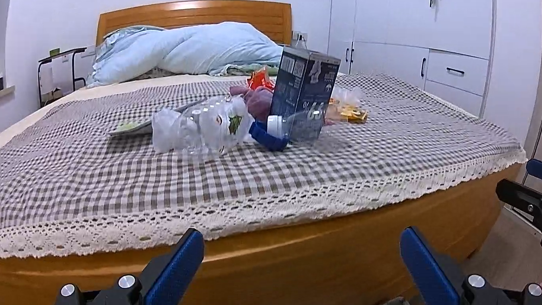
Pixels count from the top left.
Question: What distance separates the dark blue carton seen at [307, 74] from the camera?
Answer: Around 30.6 cm

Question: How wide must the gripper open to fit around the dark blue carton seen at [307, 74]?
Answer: Around 8.3 cm

